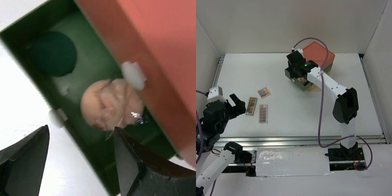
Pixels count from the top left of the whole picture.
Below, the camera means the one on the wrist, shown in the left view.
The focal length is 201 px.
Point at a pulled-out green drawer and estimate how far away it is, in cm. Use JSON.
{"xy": [99, 61], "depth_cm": 24.5}
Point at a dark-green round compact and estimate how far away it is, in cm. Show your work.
Location: (52, 53)
Opposite edges: (42, 35), (66, 74)
Size in the image = sqrt((66 - 42)^2 + (74 - 35)^2) = 46 px
Real size ≈ 5.3 cm
Depth = focal length * real size / size in the image = 201 * 5.3 / 46 = 23.2 cm
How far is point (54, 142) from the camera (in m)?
0.321
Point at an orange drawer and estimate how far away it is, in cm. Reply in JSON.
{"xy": [175, 46], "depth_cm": 10.0}
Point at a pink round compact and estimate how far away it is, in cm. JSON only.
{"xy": [111, 104], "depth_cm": 21.2}
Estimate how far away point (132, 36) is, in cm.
10.6
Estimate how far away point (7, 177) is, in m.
0.076
